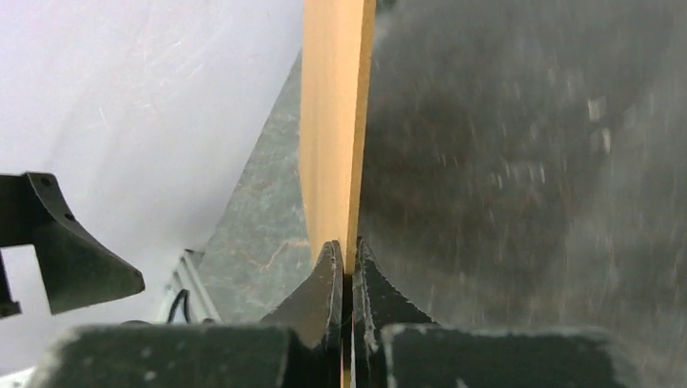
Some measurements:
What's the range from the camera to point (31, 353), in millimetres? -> approximately 657 mm
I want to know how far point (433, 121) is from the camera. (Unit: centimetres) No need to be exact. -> approximately 37 cm
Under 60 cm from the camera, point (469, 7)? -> yes
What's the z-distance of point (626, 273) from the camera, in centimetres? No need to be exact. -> approximately 22 cm
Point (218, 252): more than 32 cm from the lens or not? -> yes
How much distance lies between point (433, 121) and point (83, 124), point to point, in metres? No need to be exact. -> approximately 0.52 m
